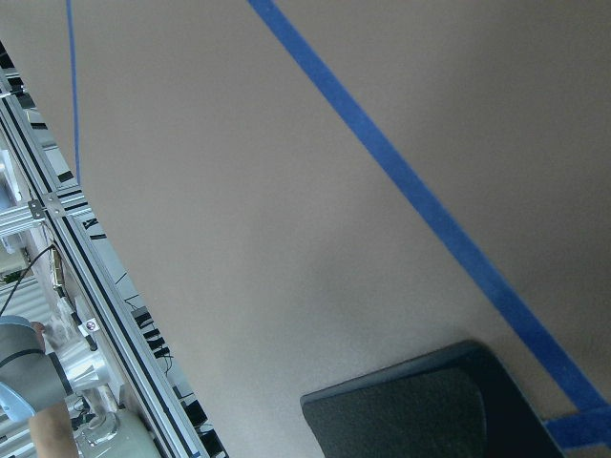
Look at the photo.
Measured from the camera, the surface at (280, 350) is 0.283 m away.
The surface at (461, 78) is at a depth of 0.129 m.
The estimated depth of the surface at (587, 29) from the camera is 0.102 m.
Measured from the camera, the surface at (379, 45) is 0.147 m away.
The estimated depth of the surface at (406, 109) from the camera is 0.148 m.
The segment joining the surface at (587, 29) and the surface at (543, 394) has a length of 0.110 m.
